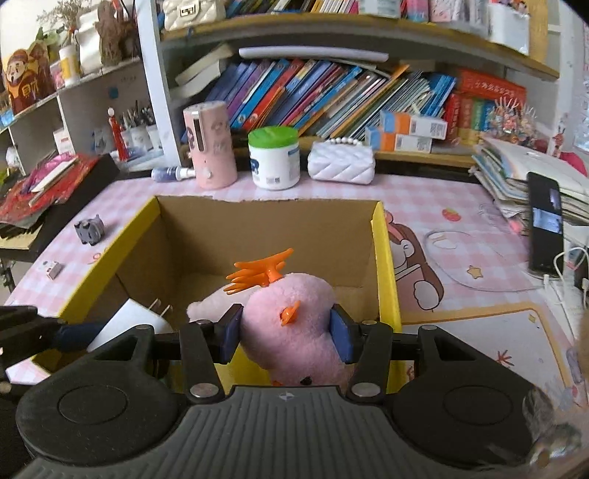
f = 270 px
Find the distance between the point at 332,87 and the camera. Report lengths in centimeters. 51.4
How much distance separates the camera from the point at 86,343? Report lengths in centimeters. 13.6
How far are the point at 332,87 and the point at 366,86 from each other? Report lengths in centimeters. 7.4
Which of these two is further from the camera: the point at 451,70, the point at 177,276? point at 451,70
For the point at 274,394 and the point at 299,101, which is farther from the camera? point at 299,101
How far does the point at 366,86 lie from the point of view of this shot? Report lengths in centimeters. 50.1
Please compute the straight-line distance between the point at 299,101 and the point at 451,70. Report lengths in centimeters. 39.3
